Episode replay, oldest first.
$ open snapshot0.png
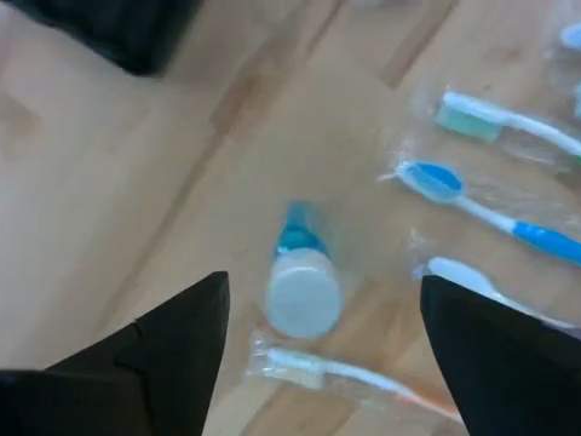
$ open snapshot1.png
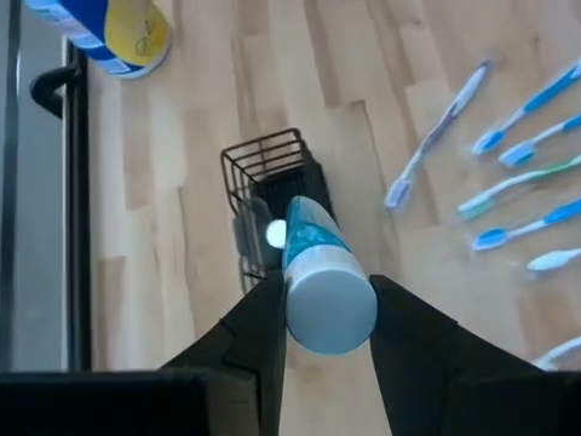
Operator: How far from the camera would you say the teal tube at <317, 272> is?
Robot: The camera is separated from the teal tube at <317, 272> by 89 mm.
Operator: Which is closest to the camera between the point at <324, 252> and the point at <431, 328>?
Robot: Of the point at <431, 328> and the point at <324, 252>, the one nearer the lens is the point at <431, 328>.
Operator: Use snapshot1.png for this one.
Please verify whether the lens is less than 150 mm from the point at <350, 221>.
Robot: No
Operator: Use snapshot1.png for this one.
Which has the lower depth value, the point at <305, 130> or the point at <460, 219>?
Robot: Of the two, the point at <305, 130> and the point at <460, 219>, the one nearest the camera is the point at <460, 219>.
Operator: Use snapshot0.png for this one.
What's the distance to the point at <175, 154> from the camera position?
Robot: The estimated depth of the point at <175, 154> from the camera is 169 mm.
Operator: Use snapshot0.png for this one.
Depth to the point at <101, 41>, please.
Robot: The point at <101, 41> appears at a camera distance of 161 mm.
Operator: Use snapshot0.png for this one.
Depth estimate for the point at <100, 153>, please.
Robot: The point at <100, 153> appears at a camera distance of 168 mm.
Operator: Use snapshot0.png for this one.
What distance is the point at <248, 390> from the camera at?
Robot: The camera depth at the point at <248, 390> is 184 mm.
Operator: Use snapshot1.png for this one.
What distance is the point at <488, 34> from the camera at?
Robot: The depth of the point at <488, 34> is 363 mm.
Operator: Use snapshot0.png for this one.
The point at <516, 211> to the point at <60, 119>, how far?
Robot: As the crow flies, the point at <516, 211> to the point at <60, 119> is 203 mm.
